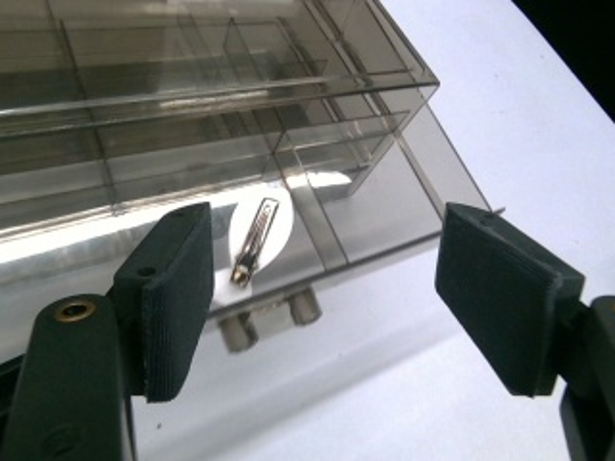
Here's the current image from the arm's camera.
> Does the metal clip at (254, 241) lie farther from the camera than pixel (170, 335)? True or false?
true
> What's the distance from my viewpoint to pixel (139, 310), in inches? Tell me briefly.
From where the picture was taken, pixel (139, 310) is about 2.8 inches away.
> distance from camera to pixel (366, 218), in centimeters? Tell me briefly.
Pixel (366, 218) has a depth from the camera of 28.2 centimeters.
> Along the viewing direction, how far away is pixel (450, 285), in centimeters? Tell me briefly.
The z-distance from the camera to pixel (450, 285) is 10.1 centimeters.
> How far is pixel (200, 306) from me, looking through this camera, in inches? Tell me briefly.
The z-distance from the camera to pixel (200, 306) is 3.6 inches.
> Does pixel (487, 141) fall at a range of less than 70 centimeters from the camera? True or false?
true
